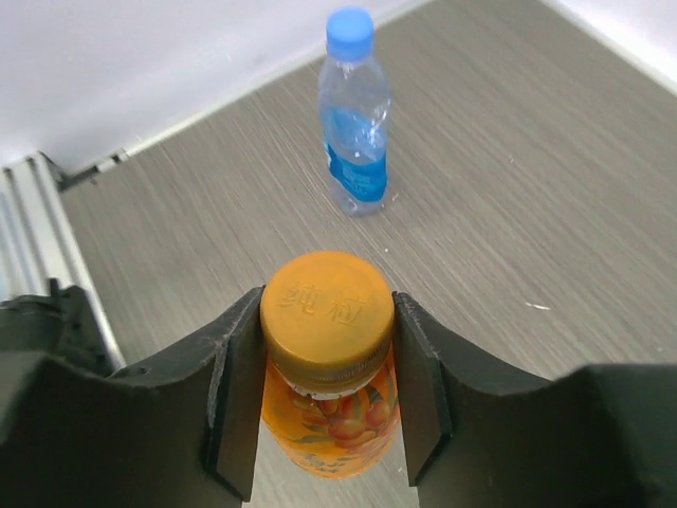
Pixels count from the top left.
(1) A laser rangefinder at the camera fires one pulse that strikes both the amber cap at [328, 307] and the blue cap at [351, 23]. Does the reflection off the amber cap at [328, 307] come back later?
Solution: no
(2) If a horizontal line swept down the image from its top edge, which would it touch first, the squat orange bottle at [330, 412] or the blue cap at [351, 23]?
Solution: the blue cap
